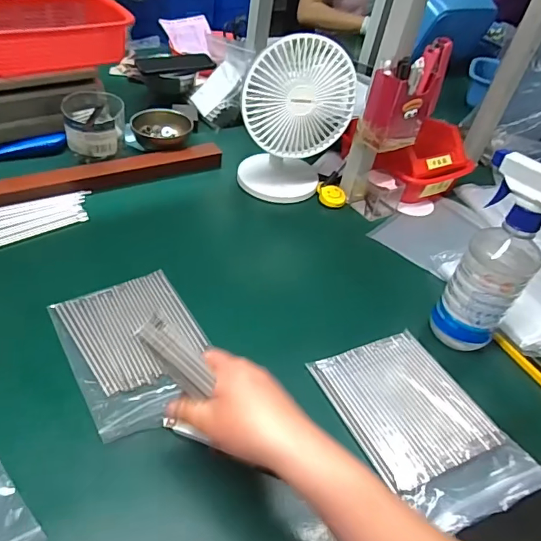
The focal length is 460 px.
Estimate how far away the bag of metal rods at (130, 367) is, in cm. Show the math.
Endpoints: (105, 287), (163, 425)
Actual size ≈ 16.7 cm
Size in pixels = √((163 - 105)² + (425 - 287)²) = 150 px
Depth = focal length × actual size / size in pixels = 460 × 16.7 / 150 = 51.2 cm
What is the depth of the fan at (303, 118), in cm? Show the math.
Endpoints: (303, 32), (290, 203)
Actual size ≈ 26.6 cm
Size in pixels = √((303 - 290)² + (203 - 32)²) = 171 px
Depth = focal length × actual size / size in pixels = 460 × 26.6 / 171 = 71.6 cm
